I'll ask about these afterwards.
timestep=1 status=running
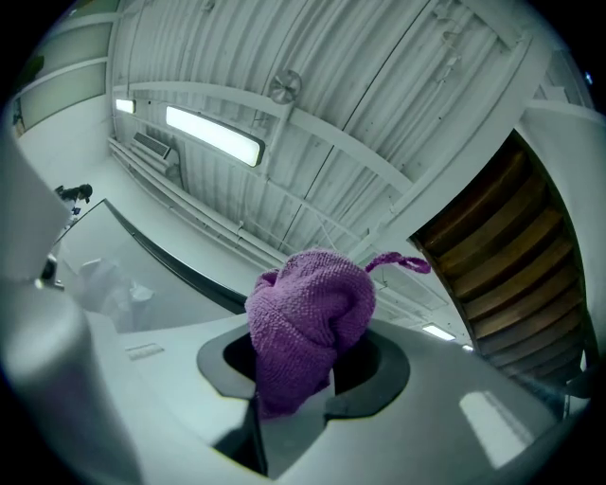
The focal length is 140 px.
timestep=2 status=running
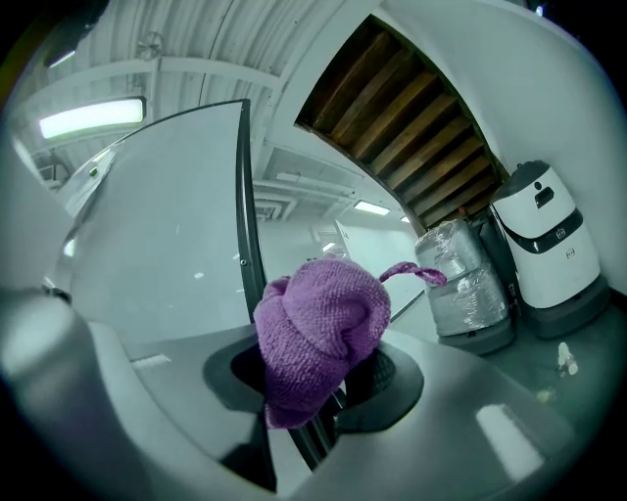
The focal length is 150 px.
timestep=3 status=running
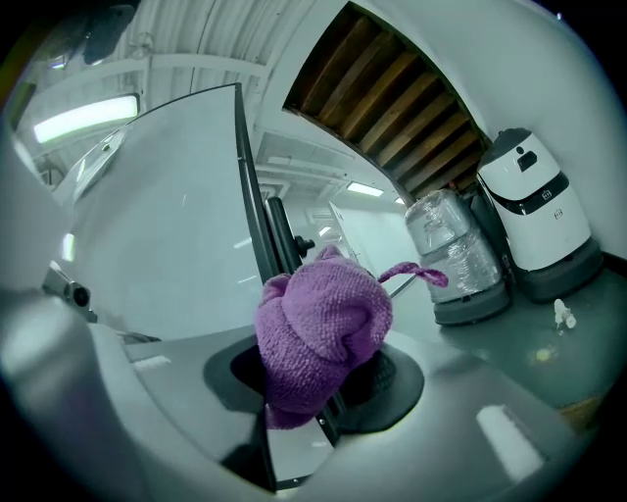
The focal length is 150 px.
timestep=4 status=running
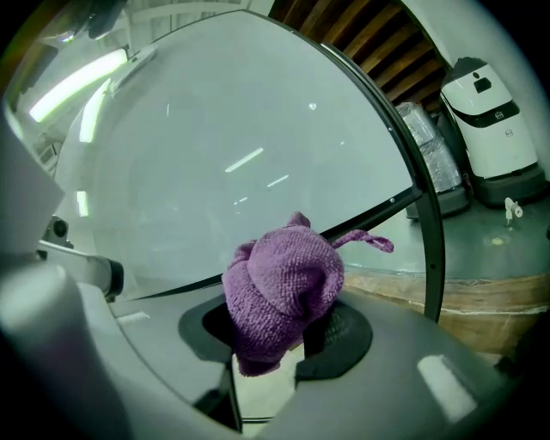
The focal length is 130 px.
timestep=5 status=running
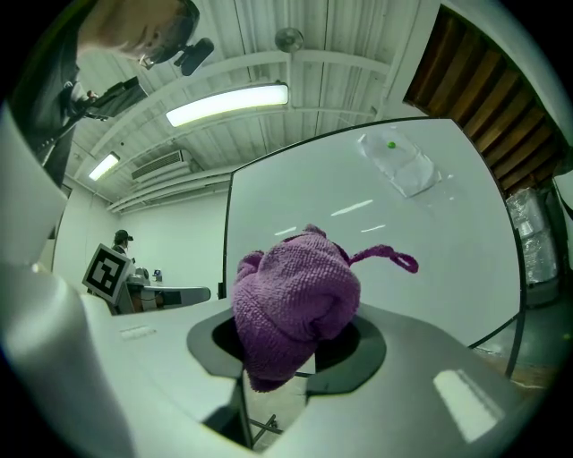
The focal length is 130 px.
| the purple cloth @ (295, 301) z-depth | 49mm |
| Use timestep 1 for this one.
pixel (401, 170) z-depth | 908mm |
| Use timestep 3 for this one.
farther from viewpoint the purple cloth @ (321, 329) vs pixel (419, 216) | pixel (419, 216) |
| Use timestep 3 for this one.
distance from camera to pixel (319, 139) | 1567mm |
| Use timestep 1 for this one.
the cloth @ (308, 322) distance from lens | 51mm |
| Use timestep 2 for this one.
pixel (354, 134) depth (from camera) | 1249mm |
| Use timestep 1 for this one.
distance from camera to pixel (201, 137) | 842mm |
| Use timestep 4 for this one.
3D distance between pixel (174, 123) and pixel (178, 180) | 317mm |
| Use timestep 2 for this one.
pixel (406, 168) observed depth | 1350mm |
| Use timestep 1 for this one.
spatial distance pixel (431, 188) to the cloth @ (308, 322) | 1093mm |
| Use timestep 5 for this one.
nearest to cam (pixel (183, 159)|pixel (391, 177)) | pixel (391, 177) |
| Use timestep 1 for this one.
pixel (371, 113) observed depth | 739mm |
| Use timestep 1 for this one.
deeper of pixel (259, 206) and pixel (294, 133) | pixel (259, 206) |
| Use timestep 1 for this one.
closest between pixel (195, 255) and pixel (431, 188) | pixel (431, 188) |
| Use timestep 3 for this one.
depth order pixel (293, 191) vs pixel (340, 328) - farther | pixel (293, 191) |
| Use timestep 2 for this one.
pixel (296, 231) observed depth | 2361mm |
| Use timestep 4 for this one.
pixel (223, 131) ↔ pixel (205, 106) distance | 198mm |
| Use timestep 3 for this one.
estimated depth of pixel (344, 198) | 3133mm |
